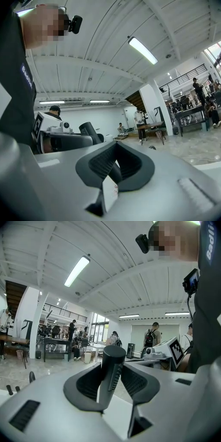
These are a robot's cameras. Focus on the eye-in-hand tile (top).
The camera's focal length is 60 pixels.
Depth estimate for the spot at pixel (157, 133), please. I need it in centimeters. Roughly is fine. 231
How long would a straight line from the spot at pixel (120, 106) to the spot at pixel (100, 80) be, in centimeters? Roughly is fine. 342
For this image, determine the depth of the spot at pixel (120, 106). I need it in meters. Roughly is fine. 5.54
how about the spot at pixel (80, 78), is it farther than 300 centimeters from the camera No
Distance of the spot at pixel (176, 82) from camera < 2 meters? No
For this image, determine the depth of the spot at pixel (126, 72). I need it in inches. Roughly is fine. 88
